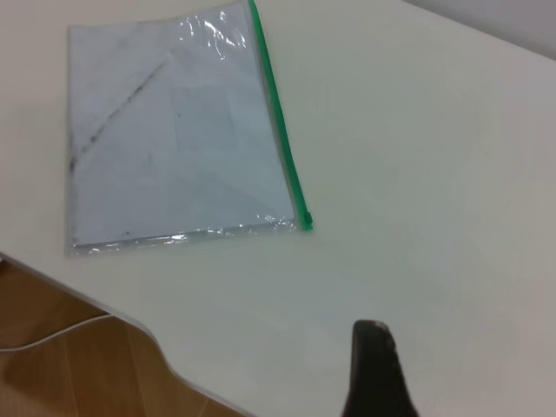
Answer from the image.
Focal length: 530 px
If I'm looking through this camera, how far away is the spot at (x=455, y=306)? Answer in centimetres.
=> 51.0 cm.
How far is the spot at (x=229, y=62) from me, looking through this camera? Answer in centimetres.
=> 64.6 cm.
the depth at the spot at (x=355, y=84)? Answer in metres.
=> 0.651 m.
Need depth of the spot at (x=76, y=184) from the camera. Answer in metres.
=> 0.537 m.
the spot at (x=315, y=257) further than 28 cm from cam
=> Yes.
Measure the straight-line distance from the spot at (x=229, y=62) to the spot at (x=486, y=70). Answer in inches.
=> 13.0 in.
